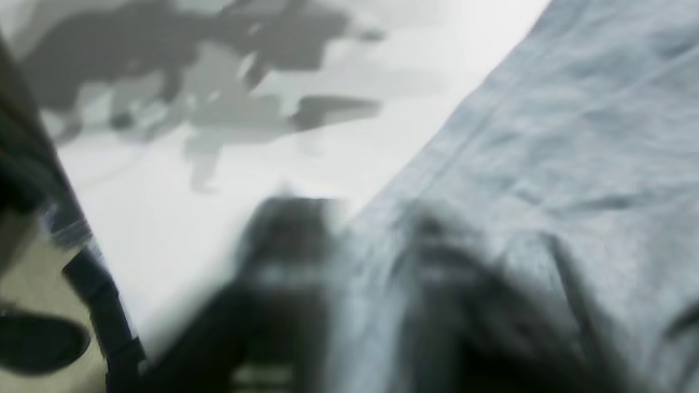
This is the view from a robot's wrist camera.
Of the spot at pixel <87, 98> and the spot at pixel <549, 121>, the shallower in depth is the spot at pixel <549, 121>.
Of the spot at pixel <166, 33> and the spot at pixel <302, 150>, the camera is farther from the spot at pixel <166, 33>.
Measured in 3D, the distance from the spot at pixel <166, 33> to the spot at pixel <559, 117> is 26 cm.
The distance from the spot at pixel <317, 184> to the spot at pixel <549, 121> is 14 cm.
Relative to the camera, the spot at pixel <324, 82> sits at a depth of 38 cm.
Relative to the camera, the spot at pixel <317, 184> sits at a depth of 35 cm.
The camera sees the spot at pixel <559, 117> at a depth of 34 cm.
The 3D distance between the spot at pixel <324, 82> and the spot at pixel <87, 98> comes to 16 cm.
